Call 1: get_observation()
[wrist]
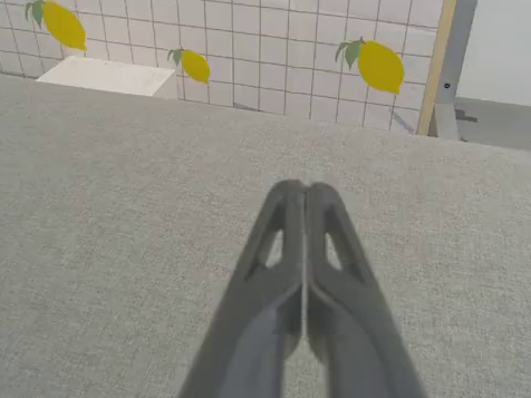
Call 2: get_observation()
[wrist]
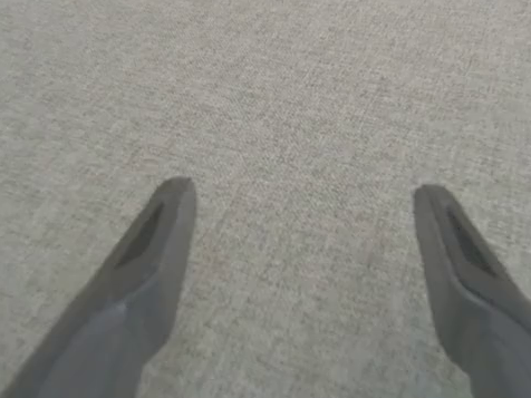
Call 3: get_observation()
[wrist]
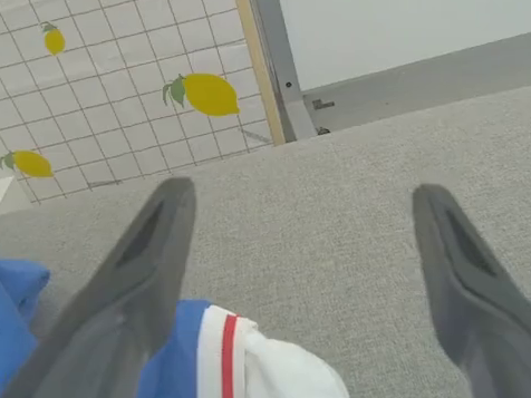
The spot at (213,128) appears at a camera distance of 0.959 m.
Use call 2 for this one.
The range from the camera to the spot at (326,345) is 0.105 m.
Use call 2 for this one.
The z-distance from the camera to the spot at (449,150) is 0.136 m.
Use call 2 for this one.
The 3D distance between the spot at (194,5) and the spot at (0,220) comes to 0.109 m.
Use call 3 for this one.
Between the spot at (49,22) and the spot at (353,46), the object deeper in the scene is the spot at (353,46).
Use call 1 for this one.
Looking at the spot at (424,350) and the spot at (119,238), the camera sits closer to the spot at (424,350).
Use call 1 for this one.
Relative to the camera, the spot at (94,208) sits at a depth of 0.347 m.
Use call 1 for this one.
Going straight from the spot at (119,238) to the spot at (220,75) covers 0.720 m.
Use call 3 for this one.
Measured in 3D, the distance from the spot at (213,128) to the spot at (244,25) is 0.192 m.
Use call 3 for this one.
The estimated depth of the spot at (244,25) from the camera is 0.854 m.
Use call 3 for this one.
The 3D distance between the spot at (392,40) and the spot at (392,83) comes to 0.121 m.
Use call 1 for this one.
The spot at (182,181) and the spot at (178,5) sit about 0.659 m from each other.
